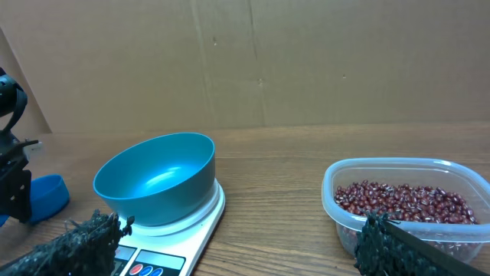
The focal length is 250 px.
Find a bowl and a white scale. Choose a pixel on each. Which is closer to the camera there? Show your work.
Bowl: pixel (154, 181), depth ~ 41.0 cm
White scale: pixel (161, 251), depth ~ 30.4 cm
Comparison: 30.4 < 41.0
Closer: white scale
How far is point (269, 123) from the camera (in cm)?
65.5
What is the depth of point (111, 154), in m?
0.655
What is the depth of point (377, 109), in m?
0.565
